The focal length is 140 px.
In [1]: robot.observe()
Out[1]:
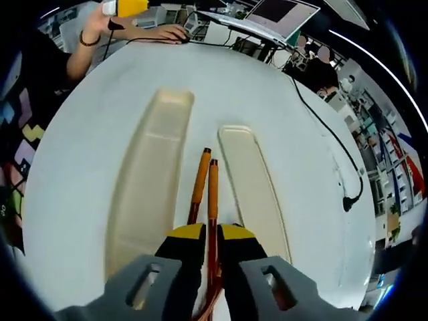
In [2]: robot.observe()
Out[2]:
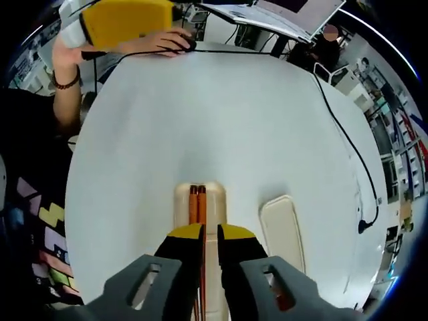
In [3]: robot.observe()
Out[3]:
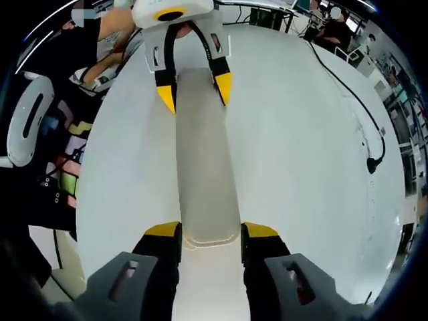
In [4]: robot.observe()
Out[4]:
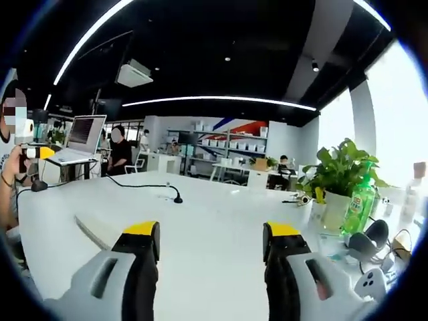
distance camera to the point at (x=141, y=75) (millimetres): 2455
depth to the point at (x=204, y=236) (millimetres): 333
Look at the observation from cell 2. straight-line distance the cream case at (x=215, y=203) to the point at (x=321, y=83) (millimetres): 568
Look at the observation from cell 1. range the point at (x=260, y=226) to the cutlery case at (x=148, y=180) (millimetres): 126
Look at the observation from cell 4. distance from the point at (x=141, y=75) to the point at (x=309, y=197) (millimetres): 3464
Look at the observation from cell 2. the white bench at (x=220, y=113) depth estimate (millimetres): 202
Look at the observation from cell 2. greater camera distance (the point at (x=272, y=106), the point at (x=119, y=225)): point at (x=272, y=106)
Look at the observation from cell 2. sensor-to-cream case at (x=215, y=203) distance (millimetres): 153
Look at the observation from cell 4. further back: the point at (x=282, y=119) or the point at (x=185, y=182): point at (x=282, y=119)
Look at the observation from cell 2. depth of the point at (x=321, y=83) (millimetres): 351
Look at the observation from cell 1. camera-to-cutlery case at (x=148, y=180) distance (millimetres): 125
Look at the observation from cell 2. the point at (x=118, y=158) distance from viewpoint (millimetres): 155
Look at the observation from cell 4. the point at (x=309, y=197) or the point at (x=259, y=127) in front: point at (x=309, y=197)
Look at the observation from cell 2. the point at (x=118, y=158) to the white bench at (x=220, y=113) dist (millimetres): 157
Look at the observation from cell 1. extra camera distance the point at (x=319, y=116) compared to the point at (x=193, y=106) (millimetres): 171
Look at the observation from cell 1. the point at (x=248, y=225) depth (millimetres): 132
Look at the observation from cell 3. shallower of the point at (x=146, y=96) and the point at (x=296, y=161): point at (x=296, y=161)
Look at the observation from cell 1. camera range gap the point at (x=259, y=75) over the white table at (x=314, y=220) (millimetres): 166
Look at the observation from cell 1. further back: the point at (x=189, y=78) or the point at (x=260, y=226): point at (x=189, y=78)
